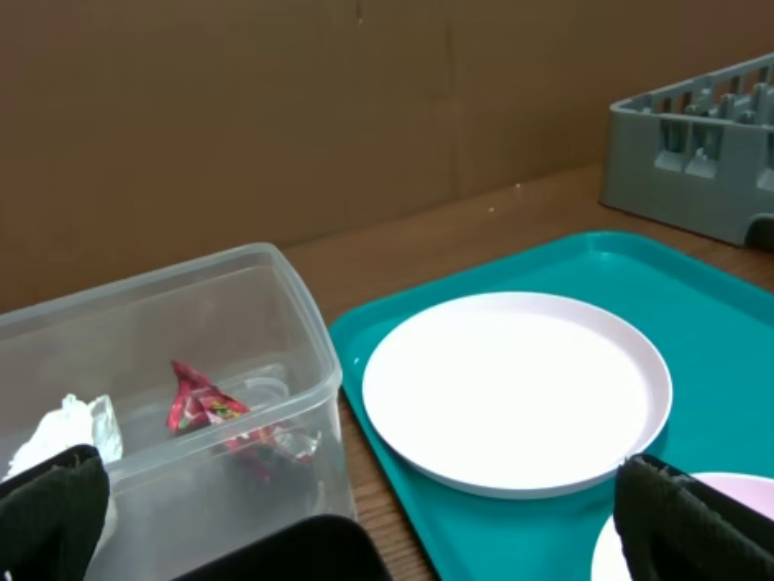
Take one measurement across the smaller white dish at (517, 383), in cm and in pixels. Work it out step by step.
Real size ~ 18.0 cm
Opposite edges: (363, 395), (671, 395)
Size in the image = 671 - 363 = 308 px
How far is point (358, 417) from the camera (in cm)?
34.0
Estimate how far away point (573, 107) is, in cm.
66.2
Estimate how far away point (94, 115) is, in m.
0.511
